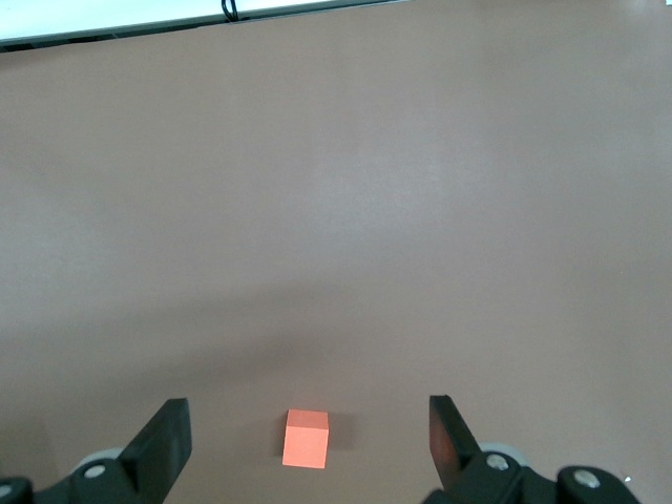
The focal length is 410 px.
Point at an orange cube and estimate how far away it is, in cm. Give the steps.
Pixel: (306, 438)
Edge pixels: (285, 436), (328, 441)
Apparent size = sqrt((328 - 285)^2 + (441 - 436)^2) = 43 px
Actual size: about 6.3 cm
Depth = focal length * actual size / apparent size = 410 * 6.3 / 43 = 60.1 cm
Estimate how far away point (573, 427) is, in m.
0.665
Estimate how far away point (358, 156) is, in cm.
62.9
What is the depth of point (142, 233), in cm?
62.3
